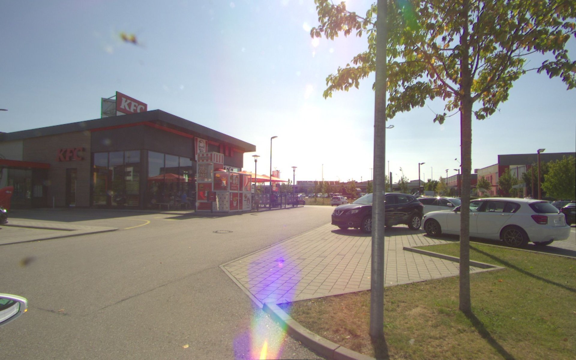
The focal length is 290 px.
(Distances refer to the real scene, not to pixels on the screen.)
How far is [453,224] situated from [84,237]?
12.1m

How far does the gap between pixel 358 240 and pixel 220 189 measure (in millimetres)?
11881

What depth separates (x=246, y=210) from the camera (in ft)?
66.7

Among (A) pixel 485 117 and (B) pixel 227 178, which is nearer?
(A) pixel 485 117

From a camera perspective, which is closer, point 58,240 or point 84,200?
point 58,240

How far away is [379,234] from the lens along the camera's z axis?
11.6 metres

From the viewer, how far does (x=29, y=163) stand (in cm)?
2218

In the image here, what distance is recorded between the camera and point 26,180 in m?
22.8

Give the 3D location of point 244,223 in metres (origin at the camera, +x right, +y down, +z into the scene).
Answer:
(-2.09, 1.77, 14.09)

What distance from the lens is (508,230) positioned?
28.4ft

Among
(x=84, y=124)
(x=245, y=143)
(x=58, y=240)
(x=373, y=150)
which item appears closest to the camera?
(x=373, y=150)

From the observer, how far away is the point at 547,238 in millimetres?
8039

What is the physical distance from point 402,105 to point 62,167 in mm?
27072

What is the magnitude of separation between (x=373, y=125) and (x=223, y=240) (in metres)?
7.46

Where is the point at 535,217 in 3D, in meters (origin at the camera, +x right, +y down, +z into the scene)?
(6.92, 0.87, 8.26)

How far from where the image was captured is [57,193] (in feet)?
76.3

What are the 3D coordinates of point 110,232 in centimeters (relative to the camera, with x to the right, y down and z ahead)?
(-627, 158, 1040)

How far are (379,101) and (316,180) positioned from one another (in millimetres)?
61521

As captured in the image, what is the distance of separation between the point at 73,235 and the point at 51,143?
773 inches

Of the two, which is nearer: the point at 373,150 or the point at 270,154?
the point at 373,150

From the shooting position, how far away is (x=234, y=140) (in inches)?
1148

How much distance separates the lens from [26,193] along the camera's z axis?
22720mm

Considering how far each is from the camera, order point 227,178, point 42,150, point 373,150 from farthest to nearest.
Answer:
point 42,150, point 227,178, point 373,150
